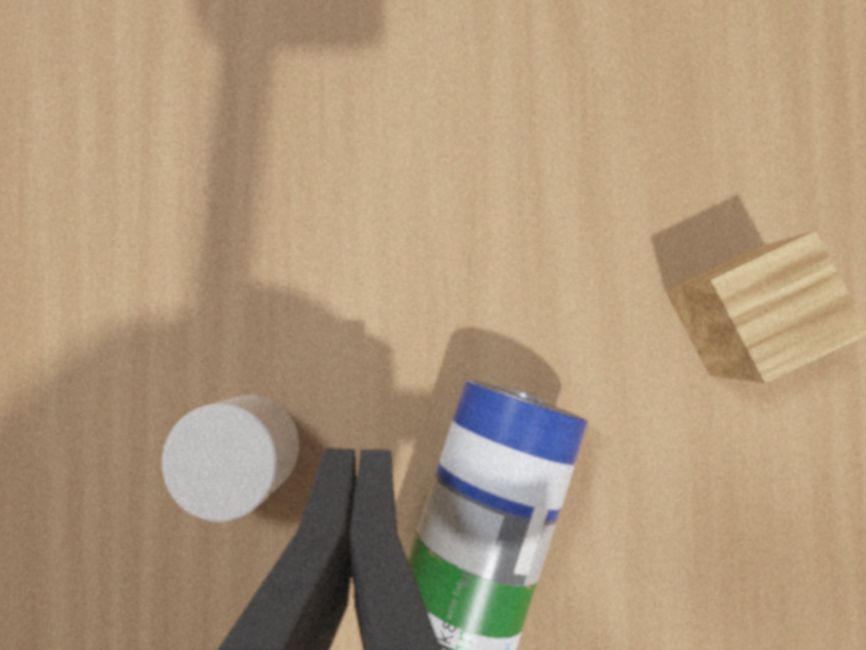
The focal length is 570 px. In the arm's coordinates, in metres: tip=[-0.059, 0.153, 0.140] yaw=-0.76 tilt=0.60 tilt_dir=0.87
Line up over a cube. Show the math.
Cube: pixel (767, 310)
Where the gripper would land if lowered vertically: (379, 448)
Error right in the picture ≈ 0.096 m
Error up in the picture ≈ 0.041 m
Picture right, in the arm's axes = (cos(yaw), sin(yaw)) = (cos(-0.76), sin(-0.76)) = (0.725, -0.689)
Picture up, in the arm's axes = (-sin(yaw), cos(yaw)) = (0.689, 0.725)
Move = error right × picture right + error up × picture up = 0.096 × (0.725, -0.689) + 0.041 × (0.689, 0.725) = (0.098, -0.036) m
Goal = tip + move = (-0.059, 0.153) + (0.098, -0.036) = (0.039, 0.117) m
Distance to move = √(0.098² + (-0.036)²) = 0.104 m
Lined up already (within 0.02 m)? 0.104 ≥ 0.02, so no
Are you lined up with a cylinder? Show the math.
Cylinder: pixel (230, 457)
Where the gripper would land if lowered vertically: (379, 448)
Error right in the picture ≈ -0.035 m
Error up in the picture ≈ 0.001 m
Picture right, in the arm's axes = (cos(yaw), sin(yaw)) = (cos(-0.76), sin(-0.76)) = (0.725, -0.689)
Picture up, in the arm's axes = (-sin(yaw), cos(yaw)) = (0.689, 0.725)
Move = error right × picture right + error up × picture up = -0.035 × (0.725, -0.689) + 0.001 × (0.689, 0.725) = (-0.025, 0.025) m
Goal = tip + move = (-0.059, 0.153) + (-0.025, 0.025) = (-0.084, 0.178) m
Distance to move = √((-0.025)² + 0.025²) = 0.035 m
Lined up (within 0.02 m)? 0.035 ≥ 0.02, so no
